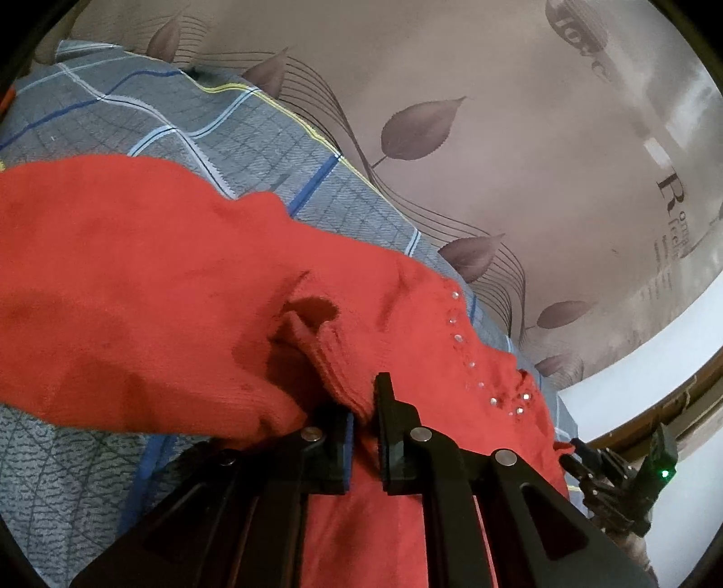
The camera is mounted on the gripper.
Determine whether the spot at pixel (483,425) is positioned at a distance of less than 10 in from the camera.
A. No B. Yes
B
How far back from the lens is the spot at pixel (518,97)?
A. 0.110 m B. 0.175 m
B
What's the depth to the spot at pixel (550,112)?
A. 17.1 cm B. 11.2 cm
A
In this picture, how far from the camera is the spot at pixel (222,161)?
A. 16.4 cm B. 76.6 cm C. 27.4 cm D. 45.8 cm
A
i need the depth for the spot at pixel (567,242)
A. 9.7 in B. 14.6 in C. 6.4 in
A
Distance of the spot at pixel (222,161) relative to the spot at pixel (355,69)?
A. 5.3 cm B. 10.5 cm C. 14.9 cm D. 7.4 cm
C
